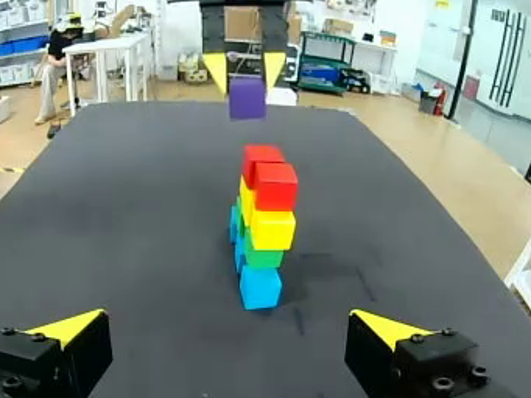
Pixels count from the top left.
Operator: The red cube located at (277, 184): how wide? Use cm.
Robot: Probably around 3.1cm.
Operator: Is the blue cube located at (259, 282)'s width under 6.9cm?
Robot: Yep.
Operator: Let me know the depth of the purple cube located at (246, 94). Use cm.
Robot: 26.2cm, roughly.
